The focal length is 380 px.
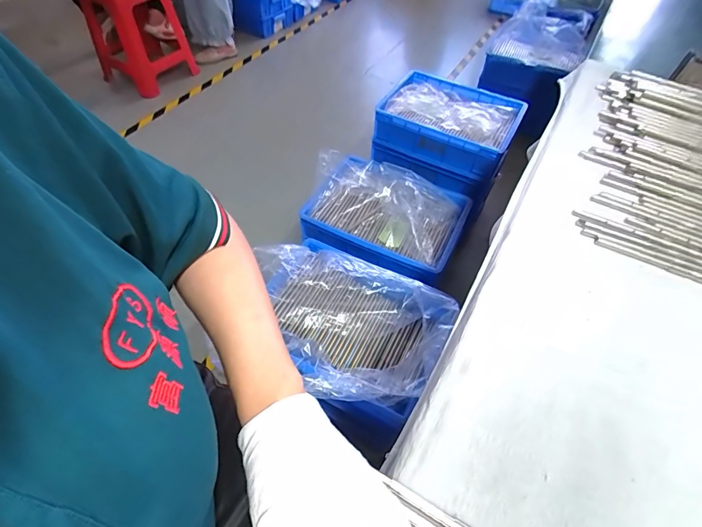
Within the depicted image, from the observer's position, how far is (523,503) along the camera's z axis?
26.0 cm

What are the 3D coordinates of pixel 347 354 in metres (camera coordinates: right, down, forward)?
(-0.008, 0.208, 0.862)

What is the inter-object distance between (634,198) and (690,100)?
0.202 meters

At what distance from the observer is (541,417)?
0.295 meters

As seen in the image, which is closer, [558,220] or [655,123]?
[558,220]

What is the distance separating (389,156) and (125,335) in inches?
46.01

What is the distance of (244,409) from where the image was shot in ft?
0.867

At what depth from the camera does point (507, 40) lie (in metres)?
1.634

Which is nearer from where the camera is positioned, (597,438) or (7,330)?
(7,330)

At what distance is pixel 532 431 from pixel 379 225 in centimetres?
75.0

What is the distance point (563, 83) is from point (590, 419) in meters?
0.572

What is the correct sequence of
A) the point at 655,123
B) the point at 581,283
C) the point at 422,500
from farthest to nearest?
the point at 655,123 > the point at 581,283 > the point at 422,500

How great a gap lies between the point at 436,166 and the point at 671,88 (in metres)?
0.684

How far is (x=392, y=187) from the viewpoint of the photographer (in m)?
1.047

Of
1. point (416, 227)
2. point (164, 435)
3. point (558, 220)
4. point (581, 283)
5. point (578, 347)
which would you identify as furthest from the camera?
point (416, 227)

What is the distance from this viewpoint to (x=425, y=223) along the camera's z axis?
1.004m

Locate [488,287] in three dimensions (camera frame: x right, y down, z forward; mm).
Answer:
(133, 23, 368)

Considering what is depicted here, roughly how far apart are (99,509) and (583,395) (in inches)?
13.03

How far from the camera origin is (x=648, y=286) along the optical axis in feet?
1.236

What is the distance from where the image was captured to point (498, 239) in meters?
0.413

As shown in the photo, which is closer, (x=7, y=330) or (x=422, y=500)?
(x=7, y=330)

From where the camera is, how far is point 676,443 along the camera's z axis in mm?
291

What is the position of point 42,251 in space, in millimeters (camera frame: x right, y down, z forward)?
(-132, -5, 161)
